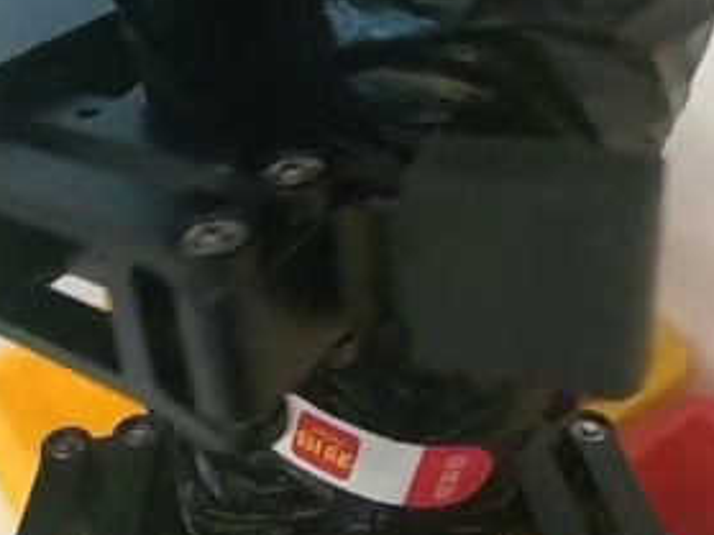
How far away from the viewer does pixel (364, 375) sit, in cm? 11.2cm
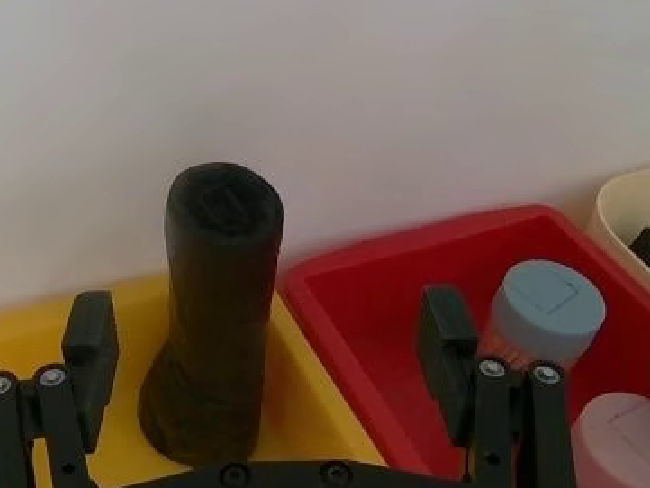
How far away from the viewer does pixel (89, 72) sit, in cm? 28.2cm
